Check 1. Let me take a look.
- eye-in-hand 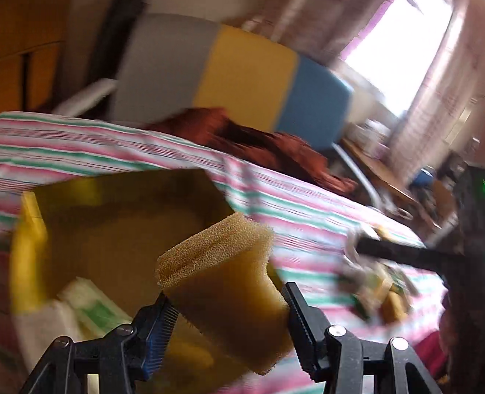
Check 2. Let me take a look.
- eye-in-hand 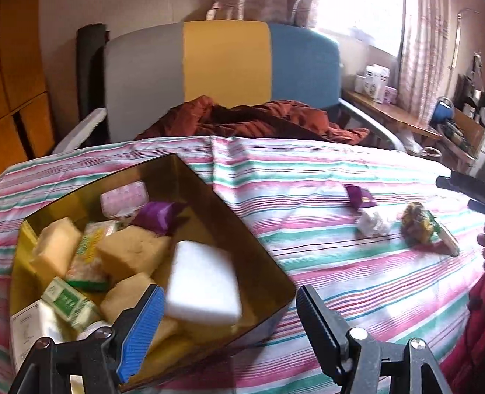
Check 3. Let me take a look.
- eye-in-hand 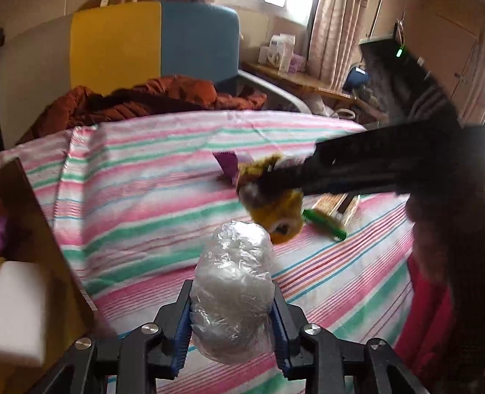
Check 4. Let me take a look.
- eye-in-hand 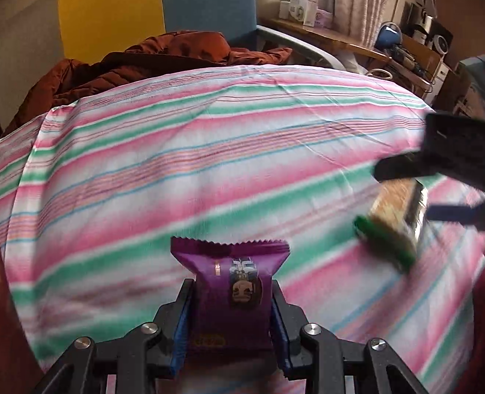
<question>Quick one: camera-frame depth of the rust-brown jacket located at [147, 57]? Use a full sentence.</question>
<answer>The rust-brown jacket located at [147, 57] is at a depth of 0.366 m.</answer>
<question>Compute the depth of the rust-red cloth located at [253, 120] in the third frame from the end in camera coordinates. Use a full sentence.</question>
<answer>The distance between the lens and the rust-red cloth located at [253, 120] in the third frame from the end is 0.623 m.</answer>
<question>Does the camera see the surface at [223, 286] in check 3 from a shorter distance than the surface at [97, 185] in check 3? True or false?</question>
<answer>true</answer>
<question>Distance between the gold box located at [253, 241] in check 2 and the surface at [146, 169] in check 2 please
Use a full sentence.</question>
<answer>The distance of the gold box located at [253, 241] in check 2 from the surface at [146, 169] in check 2 is about 0.211 m.</answer>
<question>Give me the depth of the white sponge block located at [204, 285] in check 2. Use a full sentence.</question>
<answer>The white sponge block located at [204, 285] in check 2 lies at roughly 0.173 m from the camera.</answer>
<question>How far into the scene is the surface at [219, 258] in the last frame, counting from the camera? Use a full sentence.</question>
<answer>The surface at [219, 258] in the last frame has a depth from the camera of 0.090 m.</answer>
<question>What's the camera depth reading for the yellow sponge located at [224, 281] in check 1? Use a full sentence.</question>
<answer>The yellow sponge located at [224, 281] in check 1 lies at roughly 0.081 m from the camera.</answer>
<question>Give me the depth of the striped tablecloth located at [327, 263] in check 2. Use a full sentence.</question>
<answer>Judging by eye, the striped tablecloth located at [327, 263] in check 2 is 0.255 m from the camera.</answer>
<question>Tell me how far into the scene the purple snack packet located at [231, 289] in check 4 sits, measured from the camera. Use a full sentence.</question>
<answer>The purple snack packet located at [231, 289] in check 4 appears at a camera distance of 0.082 m.</answer>
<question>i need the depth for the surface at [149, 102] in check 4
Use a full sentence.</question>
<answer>The distance from the camera to the surface at [149, 102] in check 4 is 0.254 m.</answer>
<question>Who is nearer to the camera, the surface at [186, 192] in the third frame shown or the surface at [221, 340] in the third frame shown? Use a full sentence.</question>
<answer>Of the surface at [186, 192] in the third frame shown and the surface at [221, 340] in the third frame shown, the camera is closer to the surface at [221, 340] in the third frame shown.</answer>
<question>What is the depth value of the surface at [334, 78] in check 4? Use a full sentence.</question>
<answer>The surface at [334, 78] in check 4 is at a depth of 0.391 m.</answer>
